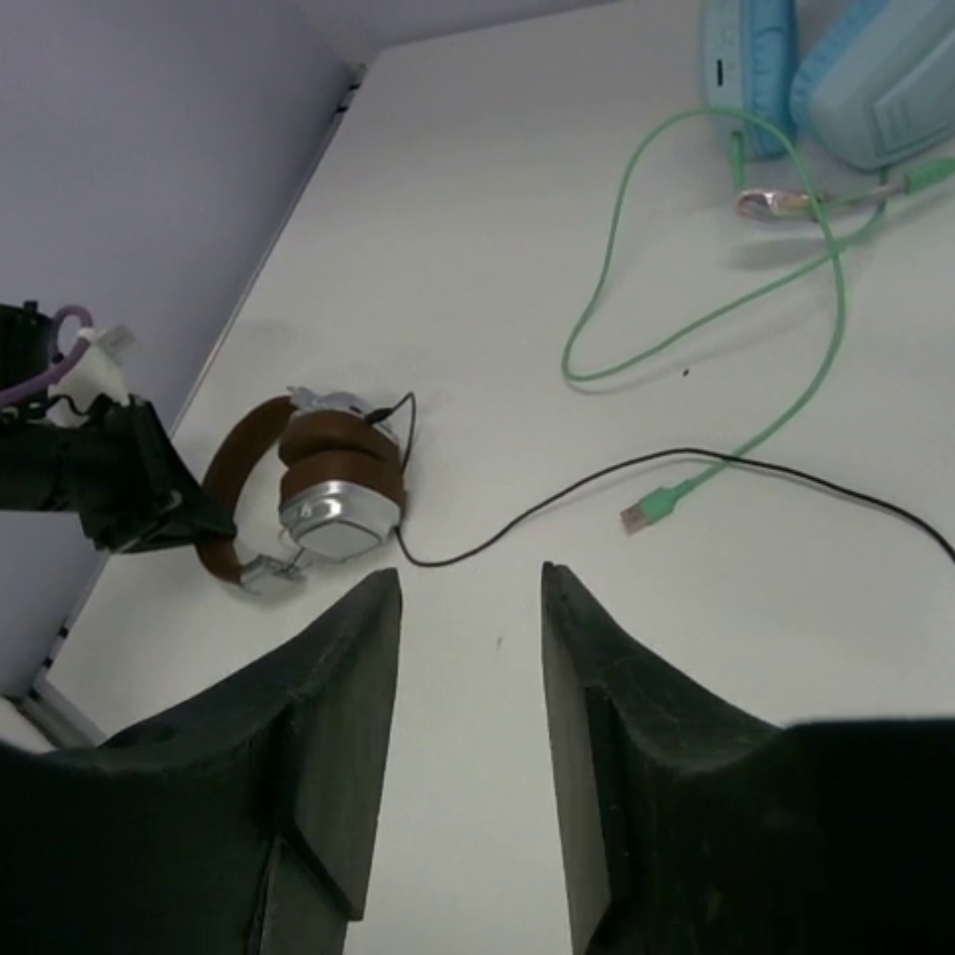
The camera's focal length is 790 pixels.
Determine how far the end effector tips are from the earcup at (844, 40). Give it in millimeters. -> Roughly 372 millimeters
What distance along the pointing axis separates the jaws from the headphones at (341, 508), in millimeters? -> Roughly 217 millimeters
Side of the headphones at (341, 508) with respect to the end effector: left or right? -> Left
